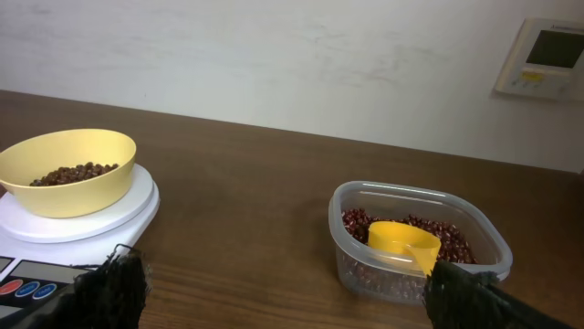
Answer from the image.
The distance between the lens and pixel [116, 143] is 35 cm.
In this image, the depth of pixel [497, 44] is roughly 51 cm.
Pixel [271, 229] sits 36 cm from the camera.
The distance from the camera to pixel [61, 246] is 27 cm.
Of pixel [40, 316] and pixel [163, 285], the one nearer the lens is pixel [40, 316].
